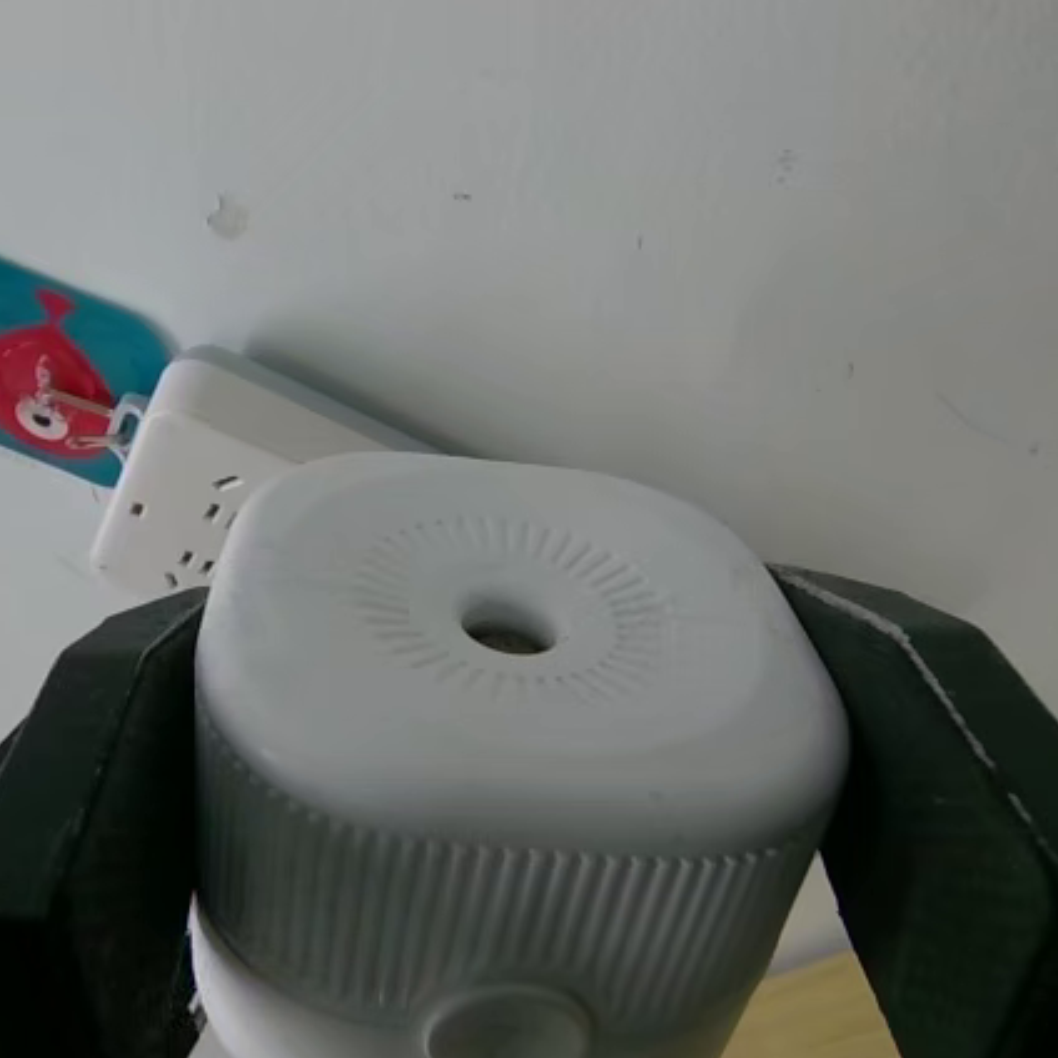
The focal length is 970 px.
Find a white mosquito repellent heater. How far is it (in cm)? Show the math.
Position in the image: (522, 734)
Edges: (201, 777), (837, 788)
Apparent size = √((837 - 201)² + (788 - 777)²) = 636 px
True size ≈ 4.8 cm
Depth = focal length · true size / apparent size = 970 · 4.8 / 636 = 7.3 cm
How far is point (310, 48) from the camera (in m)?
0.17
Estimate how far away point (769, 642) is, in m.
0.08
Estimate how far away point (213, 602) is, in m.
0.08
